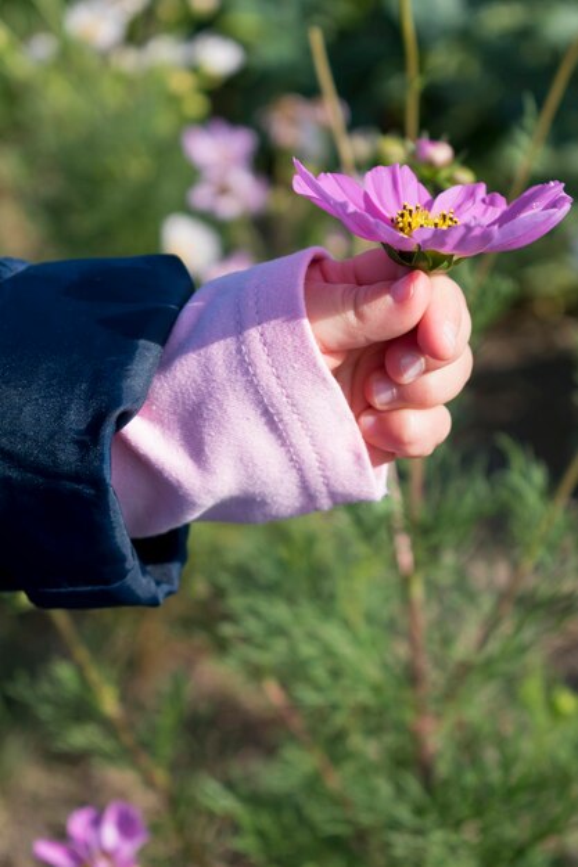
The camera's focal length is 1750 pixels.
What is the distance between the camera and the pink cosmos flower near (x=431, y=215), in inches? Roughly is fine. 20 in
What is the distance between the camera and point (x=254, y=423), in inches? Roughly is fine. 21 in
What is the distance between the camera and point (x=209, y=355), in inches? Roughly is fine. 21 in
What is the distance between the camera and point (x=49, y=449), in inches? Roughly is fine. 21 in
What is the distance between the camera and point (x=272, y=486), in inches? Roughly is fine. 22 in
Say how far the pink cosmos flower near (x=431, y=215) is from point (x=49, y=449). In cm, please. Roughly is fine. 14 cm
